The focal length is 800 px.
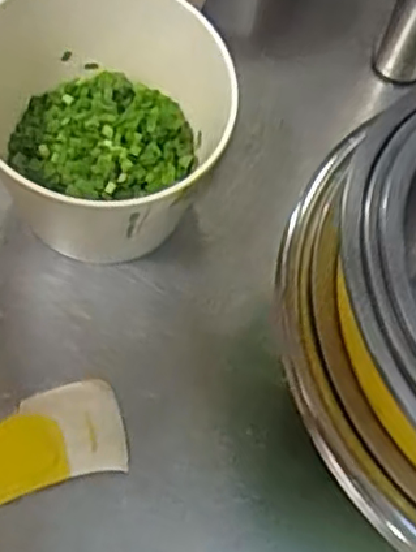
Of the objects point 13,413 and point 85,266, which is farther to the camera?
point 85,266

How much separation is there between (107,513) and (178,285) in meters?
0.134

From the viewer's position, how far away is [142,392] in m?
0.452

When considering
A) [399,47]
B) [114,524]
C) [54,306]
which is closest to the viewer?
[114,524]

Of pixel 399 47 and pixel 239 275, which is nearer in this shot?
pixel 239 275

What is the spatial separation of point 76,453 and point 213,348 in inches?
3.84

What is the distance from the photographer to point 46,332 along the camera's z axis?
1.508 ft

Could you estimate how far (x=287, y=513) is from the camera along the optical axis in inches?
16.95

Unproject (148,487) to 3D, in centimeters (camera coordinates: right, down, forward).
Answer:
(-3.2, 11.0, 42.8)

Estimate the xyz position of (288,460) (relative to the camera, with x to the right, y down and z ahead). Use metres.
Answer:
(0.043, 0.098, 0.444)

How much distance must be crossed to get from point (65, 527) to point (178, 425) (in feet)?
0.261

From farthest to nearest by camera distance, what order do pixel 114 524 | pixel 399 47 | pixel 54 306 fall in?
pixel 399 47 > pixel 54 306 > pixel 114 524

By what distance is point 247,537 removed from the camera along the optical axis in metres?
0.423

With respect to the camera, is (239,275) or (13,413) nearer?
(13,413)

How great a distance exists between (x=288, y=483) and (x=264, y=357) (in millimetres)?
70

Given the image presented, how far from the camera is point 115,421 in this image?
1.437ft

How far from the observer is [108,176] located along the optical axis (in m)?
0.466

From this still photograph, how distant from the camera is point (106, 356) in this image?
1.506ft

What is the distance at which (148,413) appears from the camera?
0.448 meters

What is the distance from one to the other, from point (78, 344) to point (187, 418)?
0.243ft

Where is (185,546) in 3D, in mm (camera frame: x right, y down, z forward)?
(-12, 136, 418)

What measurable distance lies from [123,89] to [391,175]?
0.630ft

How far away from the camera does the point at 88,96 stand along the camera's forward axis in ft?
1.572
